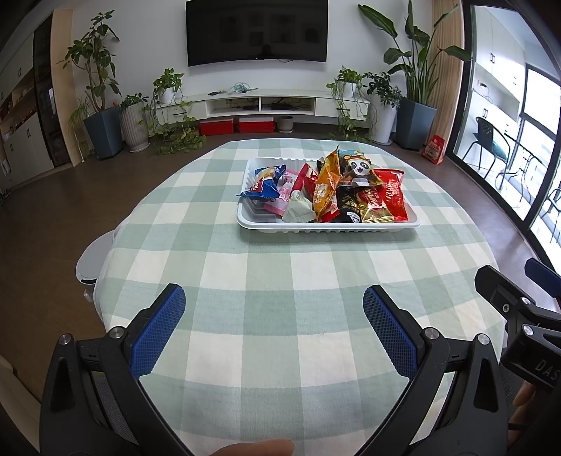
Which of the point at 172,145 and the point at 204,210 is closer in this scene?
the point at 204,210

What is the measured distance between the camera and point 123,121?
6.100 feet

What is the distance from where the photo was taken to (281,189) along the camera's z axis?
1.198ft

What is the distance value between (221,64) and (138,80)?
1103 mm

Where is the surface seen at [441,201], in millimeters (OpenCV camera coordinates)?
(416, -59, 415)

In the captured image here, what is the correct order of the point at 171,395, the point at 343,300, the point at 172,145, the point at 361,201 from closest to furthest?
1. the point at 171,395
2. the point at 343,300
3. the point at 361,201
4. the point at 172,145

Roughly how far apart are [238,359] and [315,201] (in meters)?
0.235

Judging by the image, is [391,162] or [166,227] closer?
[166,227]

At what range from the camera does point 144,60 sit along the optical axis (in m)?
1.671

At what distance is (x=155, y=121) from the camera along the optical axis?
2023 mm

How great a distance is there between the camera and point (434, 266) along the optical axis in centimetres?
27.6

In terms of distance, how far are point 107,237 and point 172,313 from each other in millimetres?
705

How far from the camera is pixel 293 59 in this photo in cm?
178.4

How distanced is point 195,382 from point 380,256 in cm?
29.9

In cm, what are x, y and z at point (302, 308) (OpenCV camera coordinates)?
(3.4, 9.8, 24.0)

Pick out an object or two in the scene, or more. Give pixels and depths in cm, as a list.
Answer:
- tray [326,226]: 29.7 cm
- checked tablecloth [281,288]: 26.2 cm

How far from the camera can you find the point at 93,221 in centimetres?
125.1

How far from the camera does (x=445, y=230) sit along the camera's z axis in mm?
339
